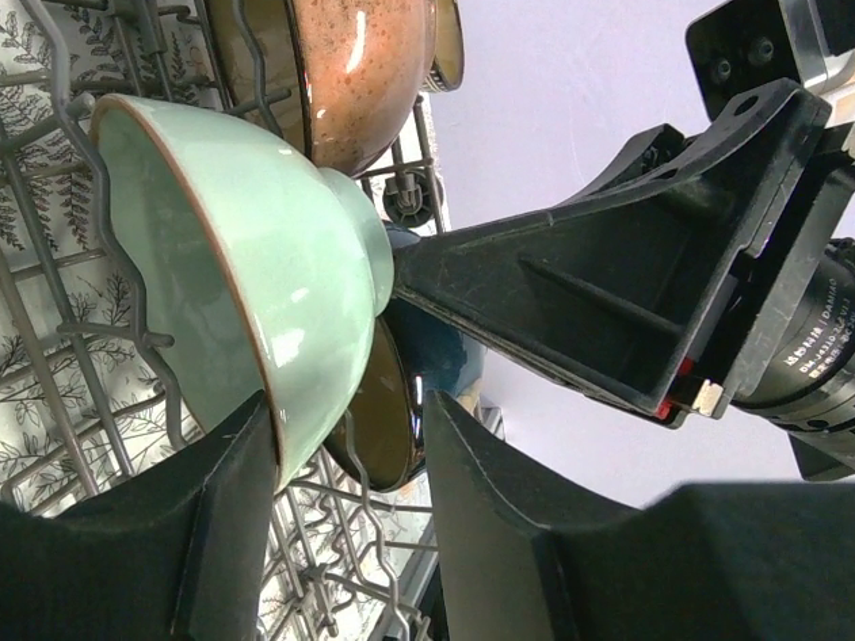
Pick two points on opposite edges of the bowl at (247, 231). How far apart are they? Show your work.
Real size ≈ 8.6 cm
Edge pixels: (178, 104), (336, 421)
Apparent size = sqrt((336 - 178)^2 + (421 - 104)^2) = 354 px
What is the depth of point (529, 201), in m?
0.660
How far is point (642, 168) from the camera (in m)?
0.203
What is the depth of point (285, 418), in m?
0.131
